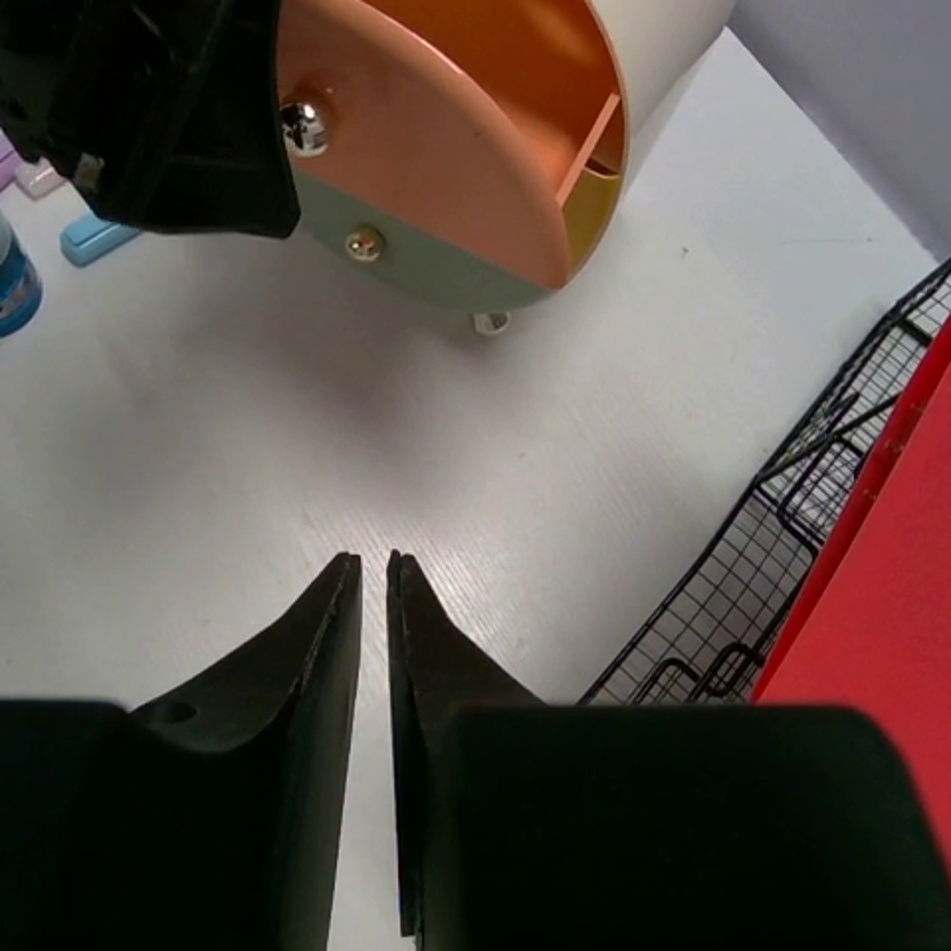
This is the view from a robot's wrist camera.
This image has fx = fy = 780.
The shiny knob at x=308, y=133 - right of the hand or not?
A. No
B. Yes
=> A
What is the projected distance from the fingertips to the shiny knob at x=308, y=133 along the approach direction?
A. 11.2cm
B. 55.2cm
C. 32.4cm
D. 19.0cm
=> D
